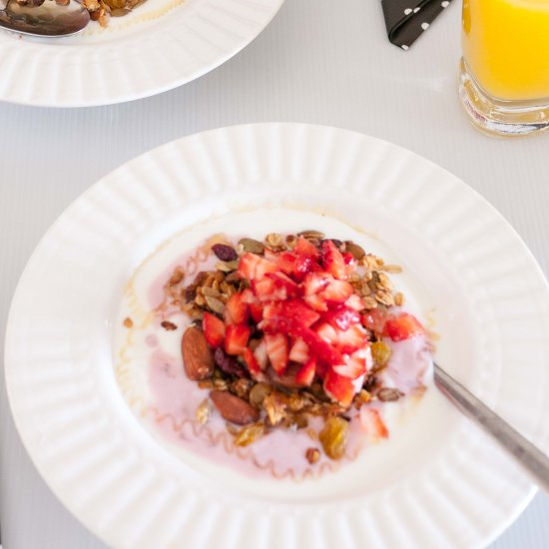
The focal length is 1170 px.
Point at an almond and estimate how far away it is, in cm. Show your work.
Position in the image: (196, 354)
Opposite edges: (191, 327), (202, 378)
Size in the image = sqrt((202 - 191)**2 + (378 - 327)**2) = 52 px
Actual size ~ 2.2 cm
Depth = focal length * actual size / size in the image = 1170 * 2.2 / 52 = 49.5 cm
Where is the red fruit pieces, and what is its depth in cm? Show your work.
Position in the image: (403, 327)
Opposite edges: (385, 328), (422, 326)
Size in the image = sqrt((422 - 385)**2 + (328 - 326)**2) = 37 px
Actual size ~ 1.6 cm
Depth = focal length * actual size / size in the image = 1170 * 1.6 / 37 = 50.6 cm
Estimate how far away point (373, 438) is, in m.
0.492
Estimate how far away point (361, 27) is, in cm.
64.5
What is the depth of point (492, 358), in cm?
50.0
